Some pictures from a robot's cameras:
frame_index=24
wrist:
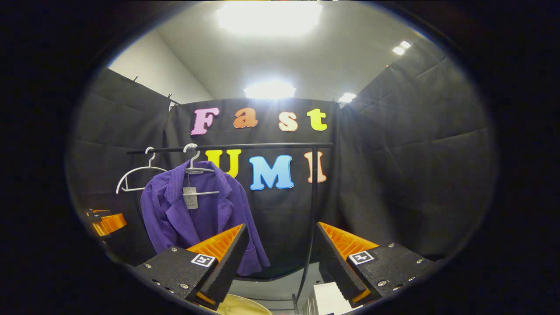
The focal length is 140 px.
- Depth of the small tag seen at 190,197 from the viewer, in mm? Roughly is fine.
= 411
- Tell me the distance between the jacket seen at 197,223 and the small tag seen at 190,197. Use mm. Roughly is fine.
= 120
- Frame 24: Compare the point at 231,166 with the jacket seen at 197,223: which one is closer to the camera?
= jacket seen at 197,223
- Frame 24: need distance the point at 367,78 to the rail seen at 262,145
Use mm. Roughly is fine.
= 3618
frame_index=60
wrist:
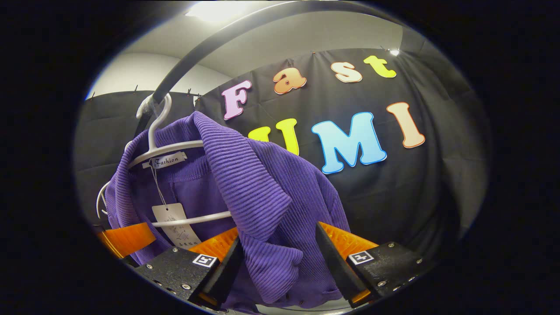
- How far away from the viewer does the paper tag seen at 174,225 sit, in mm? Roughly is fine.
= 104
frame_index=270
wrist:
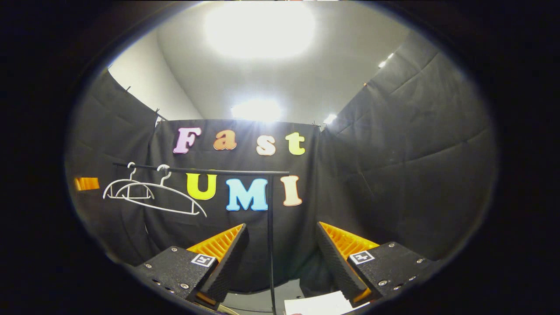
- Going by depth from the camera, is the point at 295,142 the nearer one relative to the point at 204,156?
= No
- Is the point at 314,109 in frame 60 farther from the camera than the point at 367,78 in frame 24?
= No
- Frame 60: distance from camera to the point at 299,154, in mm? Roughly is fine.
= 882
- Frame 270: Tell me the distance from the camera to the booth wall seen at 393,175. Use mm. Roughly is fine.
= 501
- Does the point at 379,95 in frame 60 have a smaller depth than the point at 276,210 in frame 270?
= Yes
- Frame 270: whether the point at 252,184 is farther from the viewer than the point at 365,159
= Yes
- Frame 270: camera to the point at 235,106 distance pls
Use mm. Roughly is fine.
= 3157
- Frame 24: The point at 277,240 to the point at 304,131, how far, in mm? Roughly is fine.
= 1246
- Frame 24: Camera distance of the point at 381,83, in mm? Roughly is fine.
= 652
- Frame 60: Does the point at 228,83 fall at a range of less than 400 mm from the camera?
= No
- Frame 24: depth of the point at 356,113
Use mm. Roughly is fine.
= 1121
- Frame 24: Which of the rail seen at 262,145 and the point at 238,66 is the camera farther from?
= point at 238,66
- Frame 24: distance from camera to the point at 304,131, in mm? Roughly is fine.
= 1399
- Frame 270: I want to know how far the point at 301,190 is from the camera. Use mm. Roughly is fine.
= 1253
